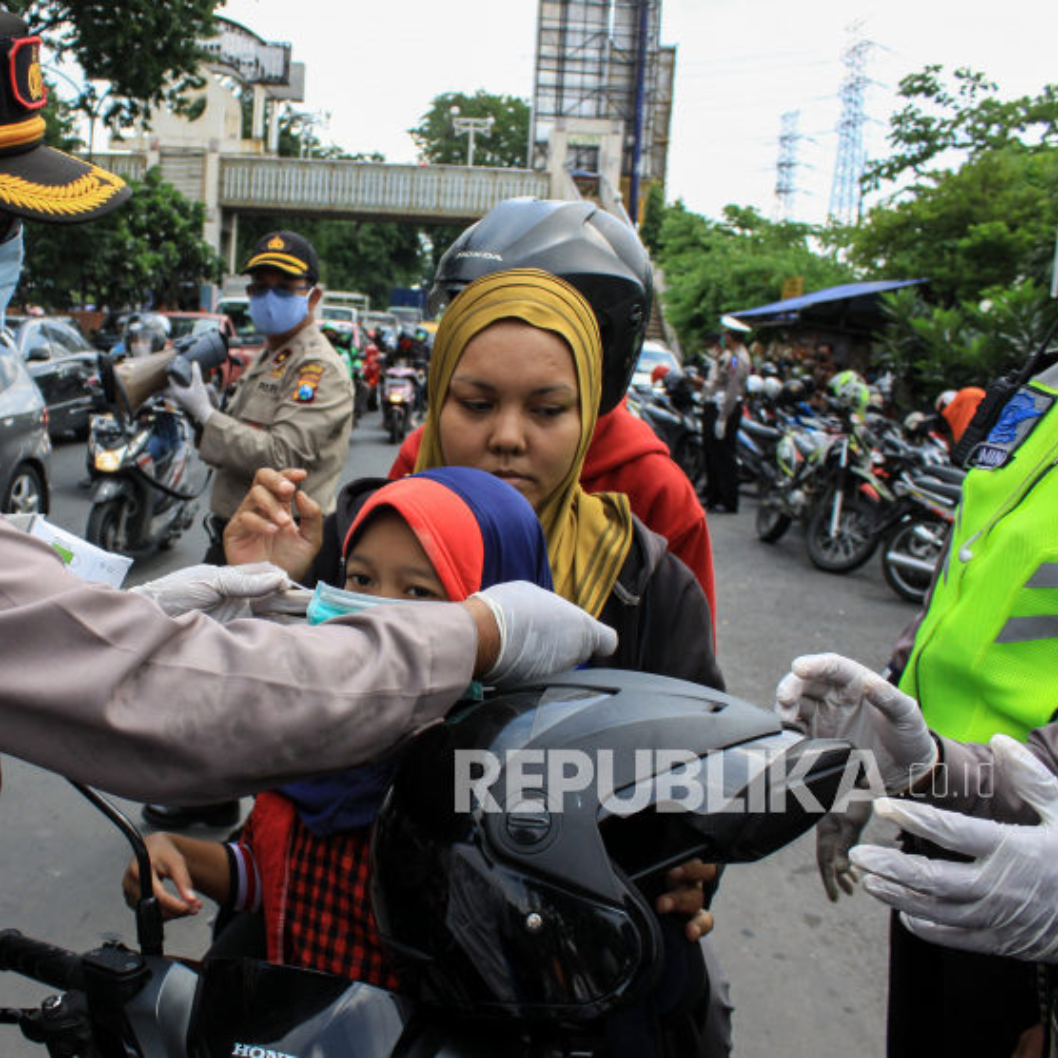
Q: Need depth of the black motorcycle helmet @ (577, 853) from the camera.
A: approximately 32.6 in
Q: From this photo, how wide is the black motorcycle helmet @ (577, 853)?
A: approximately 8.4 in
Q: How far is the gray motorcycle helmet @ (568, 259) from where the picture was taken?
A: approximately 52.4 in
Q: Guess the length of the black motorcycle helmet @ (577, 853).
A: approximately 12.9 in
